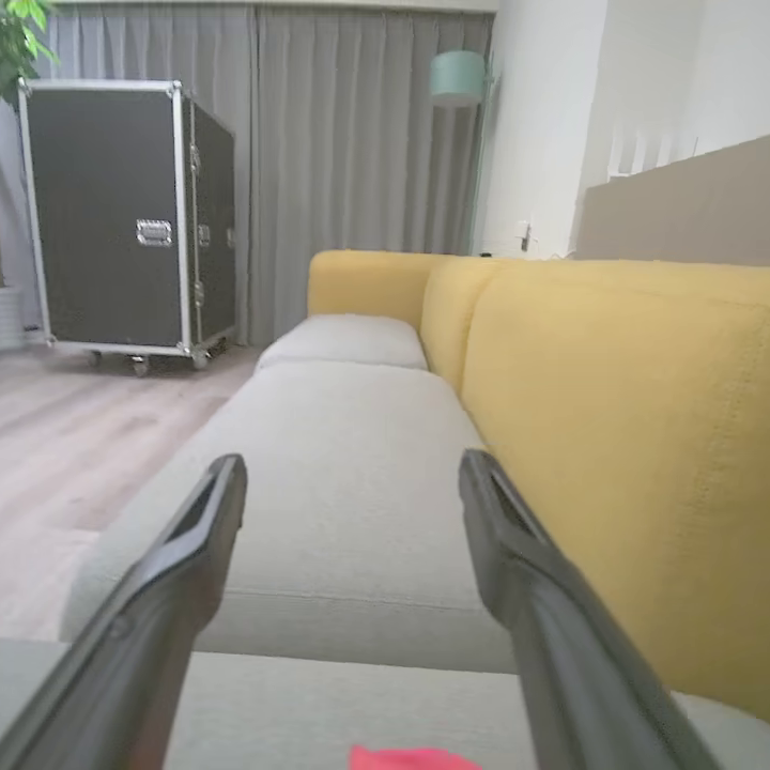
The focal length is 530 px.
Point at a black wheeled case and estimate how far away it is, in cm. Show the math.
Location: (120, 220)
Endpoints: (126, 82), (132, 361)
Apparent span = sqrt((132 - 126)^2 + (361 - 82)^2) = 279 px
True span: about 117.5 cm
Distance from the camera = focal length * true span / apparent span = 530 * 117.5 / 279 = 223.2 cm
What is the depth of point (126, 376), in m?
2.550
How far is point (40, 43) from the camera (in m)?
2.664
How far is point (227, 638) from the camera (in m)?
0.518
